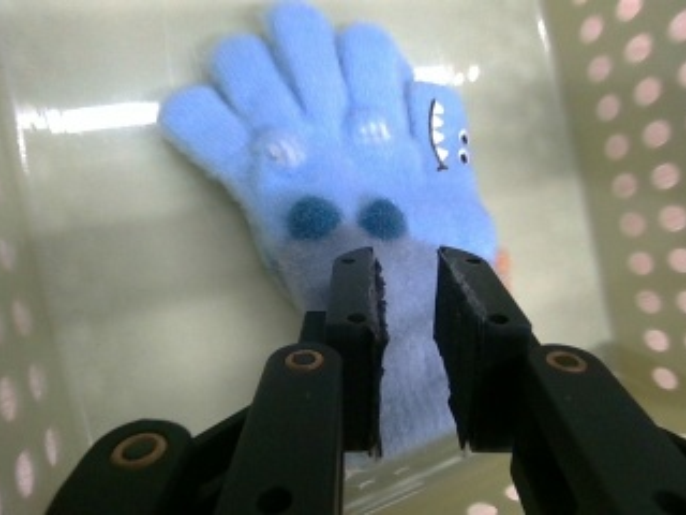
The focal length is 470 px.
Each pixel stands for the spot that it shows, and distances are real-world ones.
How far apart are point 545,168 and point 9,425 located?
0.187 meters

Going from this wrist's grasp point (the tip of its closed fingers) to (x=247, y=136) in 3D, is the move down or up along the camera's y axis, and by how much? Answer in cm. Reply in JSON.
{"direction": "up", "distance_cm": 4.1}

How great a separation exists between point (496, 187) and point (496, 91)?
38 mm

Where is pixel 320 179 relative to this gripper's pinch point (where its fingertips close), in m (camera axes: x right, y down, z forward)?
(-0.022, -0.030, 0.019)

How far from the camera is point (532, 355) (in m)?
0.070

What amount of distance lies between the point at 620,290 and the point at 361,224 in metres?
0.120

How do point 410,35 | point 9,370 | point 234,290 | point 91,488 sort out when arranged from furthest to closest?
point 410,35
point 234,290
point 9,370
point 91,488

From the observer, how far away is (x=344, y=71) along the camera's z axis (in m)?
0.146

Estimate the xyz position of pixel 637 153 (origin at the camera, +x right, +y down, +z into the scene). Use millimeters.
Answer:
(107, -38, 162)

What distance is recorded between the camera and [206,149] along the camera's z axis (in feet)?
0.428

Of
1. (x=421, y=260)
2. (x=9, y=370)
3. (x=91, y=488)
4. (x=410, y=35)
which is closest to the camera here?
(x=91, y=488)

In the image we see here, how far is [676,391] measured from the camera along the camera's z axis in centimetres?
16.7

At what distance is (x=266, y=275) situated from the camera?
5.94 inches

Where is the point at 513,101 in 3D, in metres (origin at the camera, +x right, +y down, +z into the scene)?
(0.068, -0.062, 0.182)

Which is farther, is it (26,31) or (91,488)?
(26,31)

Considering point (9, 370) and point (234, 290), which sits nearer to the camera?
point (9, 370)

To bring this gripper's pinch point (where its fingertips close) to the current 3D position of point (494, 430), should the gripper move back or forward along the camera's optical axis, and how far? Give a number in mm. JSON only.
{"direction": "back", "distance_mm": 36}

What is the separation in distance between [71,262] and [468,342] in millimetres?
114

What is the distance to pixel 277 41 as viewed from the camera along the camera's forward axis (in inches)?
5.49

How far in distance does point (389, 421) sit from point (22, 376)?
83 mm

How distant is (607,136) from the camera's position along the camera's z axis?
0.172 m

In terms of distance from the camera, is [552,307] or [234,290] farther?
[552,307]

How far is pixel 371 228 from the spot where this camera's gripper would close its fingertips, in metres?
0.025

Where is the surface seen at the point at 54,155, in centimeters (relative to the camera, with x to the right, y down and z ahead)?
(-8.1, -2.9, 13.4)

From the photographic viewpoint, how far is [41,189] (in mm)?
133

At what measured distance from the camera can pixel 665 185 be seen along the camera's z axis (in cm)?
15.6
